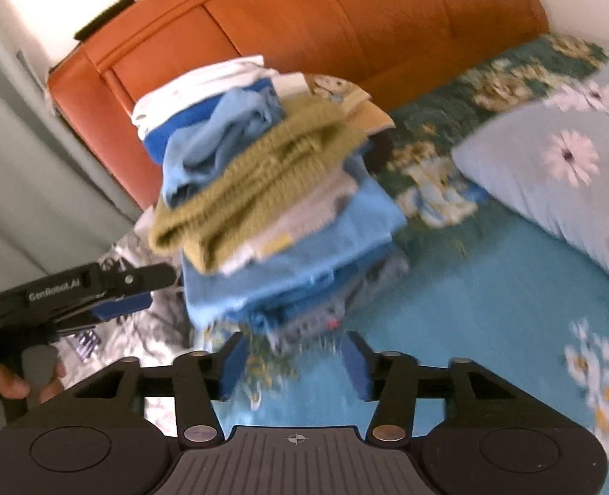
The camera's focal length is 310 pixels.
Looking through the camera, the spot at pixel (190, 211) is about 0.351 m away.
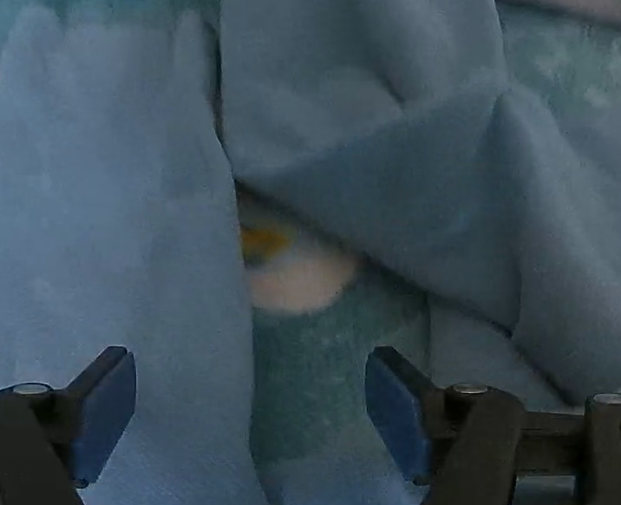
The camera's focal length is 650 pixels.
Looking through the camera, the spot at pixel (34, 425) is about 0.084 m away.
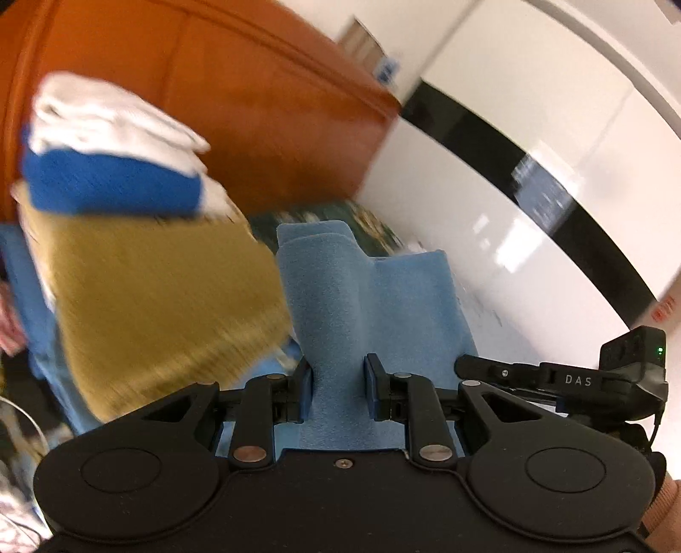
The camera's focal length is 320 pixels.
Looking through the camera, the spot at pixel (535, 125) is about 1.388 m away.
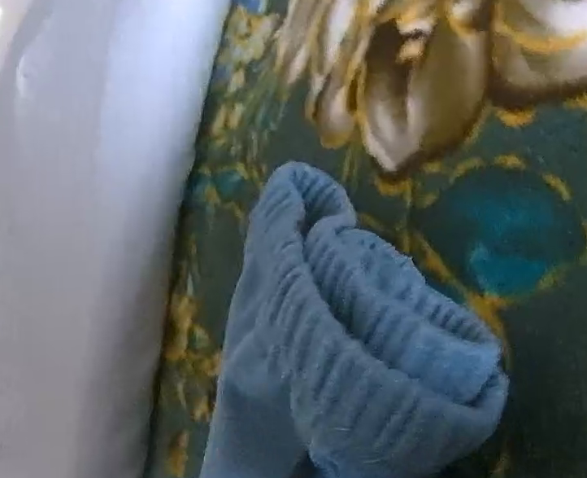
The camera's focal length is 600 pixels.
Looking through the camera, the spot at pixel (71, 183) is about 0.382 m away.
